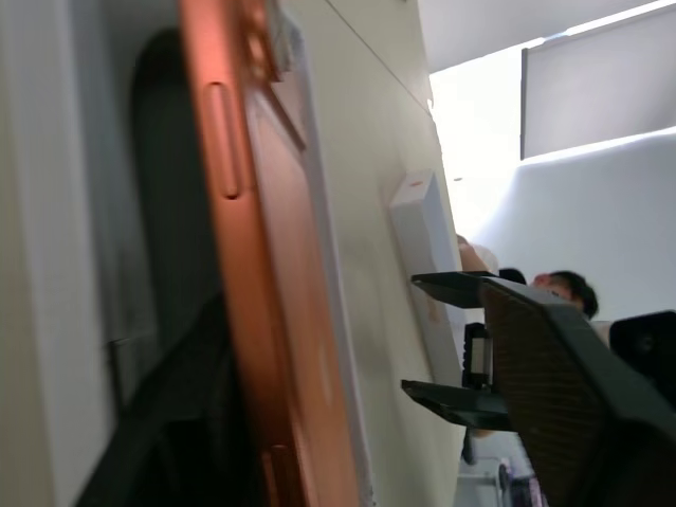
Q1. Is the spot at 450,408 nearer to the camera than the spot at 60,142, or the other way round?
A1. the spot at 60,142

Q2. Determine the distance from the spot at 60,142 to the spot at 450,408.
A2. 18.0cm

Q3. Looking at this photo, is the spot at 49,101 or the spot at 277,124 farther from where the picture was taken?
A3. the spot at 277,124

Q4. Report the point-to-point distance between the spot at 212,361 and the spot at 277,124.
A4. 5.4cm

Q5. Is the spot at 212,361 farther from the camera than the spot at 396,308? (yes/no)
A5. no

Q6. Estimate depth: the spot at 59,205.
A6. 7.2cm

